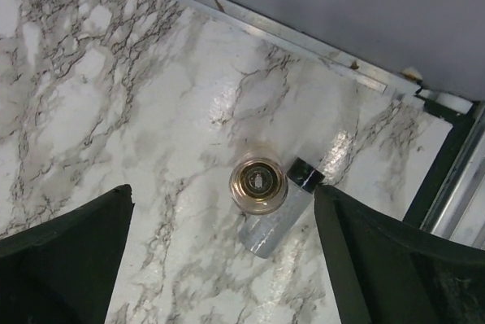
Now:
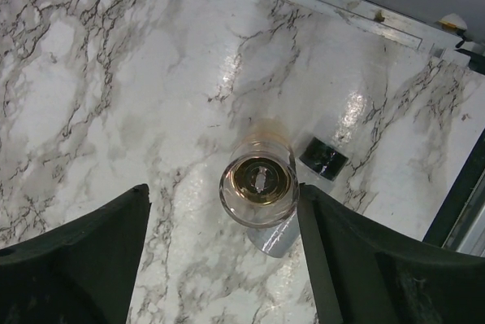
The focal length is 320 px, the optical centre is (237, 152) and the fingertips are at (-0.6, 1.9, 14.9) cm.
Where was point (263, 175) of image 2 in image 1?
[260, 178]
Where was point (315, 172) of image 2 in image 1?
[297, 185]
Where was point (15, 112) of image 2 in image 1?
[44, 122]
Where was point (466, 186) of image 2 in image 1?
[422, 207]
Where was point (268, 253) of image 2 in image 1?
[256, 253]
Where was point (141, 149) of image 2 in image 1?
[152, 160]
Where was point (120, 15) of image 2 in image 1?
[145, 49]
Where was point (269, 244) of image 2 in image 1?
[256, 245]
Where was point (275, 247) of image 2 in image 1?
[262, 249]
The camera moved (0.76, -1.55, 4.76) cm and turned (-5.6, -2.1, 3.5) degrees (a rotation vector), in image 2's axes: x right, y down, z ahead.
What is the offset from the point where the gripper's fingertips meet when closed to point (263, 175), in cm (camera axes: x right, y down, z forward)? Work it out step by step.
Same point in image 1: (260, 178)
Lens distortion: small
Without the rotation = (260, 178) rotated by (5.6, 2.1, -3.5) degrees = (272, 145)
Shift in y = 145 - 175 = -30 px
Pixels from centre = 145 - 152 = -7 px
Depth = (focal length · move down - pixels from centre · move ahead) / shift = (320 · (-1.55) - (-7) · 4.76) / (-30) = (-496 - (-33.32)) / (-30) = -462.68 / (-30) = 15.4 cm
Right of the camera = (x - centre x) · depth / focal length = (263 - 237) · 15.4 / 320 = 1.3 cm
Down from the camera = (y - centre y) · depth / focal length = (175 - 152) · 15.4 / 320 = 1.1 cm
From the fingertips = (right, down, depth) - fingertips = (1.3, 1.1, 15.4) - (-0.6, 1.9, 14.9) = (1.9, -0.8, 0.5) cm
Between the fingers? maybe
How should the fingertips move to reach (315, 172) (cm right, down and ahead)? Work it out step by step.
Same point in image 1: (297, 185)
Lens distortion: small
Without the rotation = (297, 185) rotated by (5.6, 2.1, -3.5) degrees = (310, 150)
Shift in y = 150 - 172 = -22 px
Pixels from centre = 150 - 152 = -2 px
Depth = (focal length · move down - pixels from centre · move ahead) / shift = (320 · (-1.55) - (-2) · 4.76) / (-22) = (-496 - (-9.52)) / (-22) = -486.48 / (-22) = 22.1 cm
Right of the camera = (x - centre x) · depth / focal length = (315 - 237) · 22.1 / 320 = 5.4 cm
Down from the camera = (y - centre y) · depth / focal length = (172 - 152) · 22.1 / 320 = 1.4 cm
From the fingertips = (right, down, depth) - fingertips = (5.4, 1.4, 22.1) - (-0.6, 1.9, 14.9) = (6.0, -0.5, 7.2) cm
Between the fingers? no
